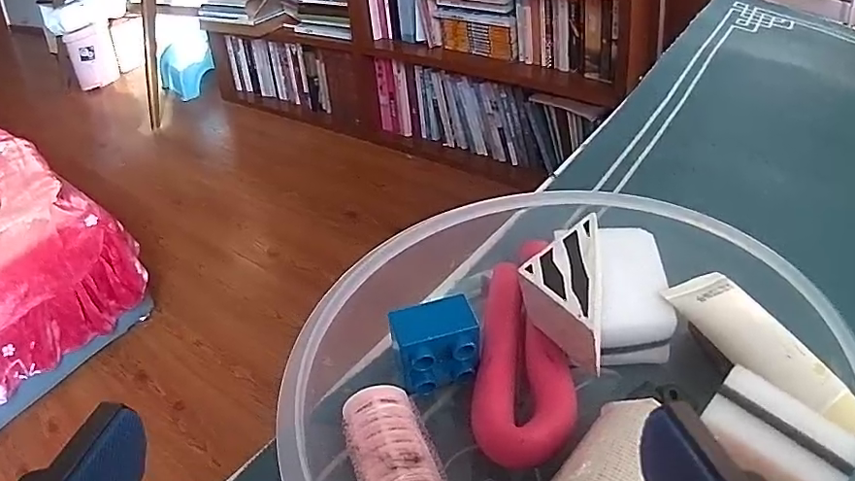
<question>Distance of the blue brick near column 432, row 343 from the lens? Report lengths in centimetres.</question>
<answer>That's 22 centimetres.</answer>
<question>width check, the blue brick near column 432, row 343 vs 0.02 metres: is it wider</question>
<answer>Yep</answer>
